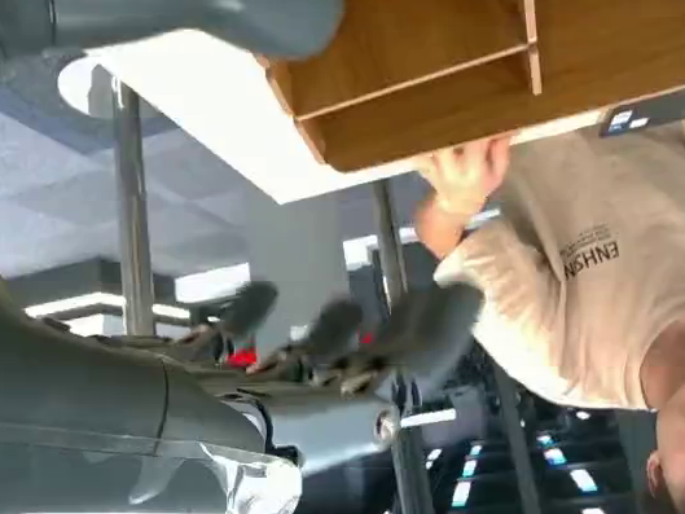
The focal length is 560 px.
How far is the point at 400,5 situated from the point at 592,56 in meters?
0.088

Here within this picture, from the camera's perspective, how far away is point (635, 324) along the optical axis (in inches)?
28.17

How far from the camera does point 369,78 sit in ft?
0.821

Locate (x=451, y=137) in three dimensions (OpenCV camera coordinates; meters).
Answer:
(0.051, -0.056, 0.262)

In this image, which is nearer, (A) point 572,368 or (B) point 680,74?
(B) point 680,74

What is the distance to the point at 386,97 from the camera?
0.277 meters

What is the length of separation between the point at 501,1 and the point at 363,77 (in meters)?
0.066

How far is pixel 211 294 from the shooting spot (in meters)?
3.589

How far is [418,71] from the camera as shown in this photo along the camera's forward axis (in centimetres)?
24.2

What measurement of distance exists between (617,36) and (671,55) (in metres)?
0.024

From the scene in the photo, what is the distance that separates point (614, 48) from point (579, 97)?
0.026 metres

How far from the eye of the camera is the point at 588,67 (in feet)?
0.804

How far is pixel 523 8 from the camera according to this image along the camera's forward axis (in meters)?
0.215

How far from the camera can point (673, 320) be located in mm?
701

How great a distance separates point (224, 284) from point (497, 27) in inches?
132.82

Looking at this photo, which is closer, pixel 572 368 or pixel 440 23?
pixel 440 23

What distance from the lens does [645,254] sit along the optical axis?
2.388ft

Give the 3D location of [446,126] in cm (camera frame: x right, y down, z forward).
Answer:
(4.9, -6.2, 26.4)

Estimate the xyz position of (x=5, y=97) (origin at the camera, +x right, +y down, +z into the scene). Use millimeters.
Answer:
(-985, -466, 1610)

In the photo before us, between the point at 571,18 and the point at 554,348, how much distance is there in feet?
1.896
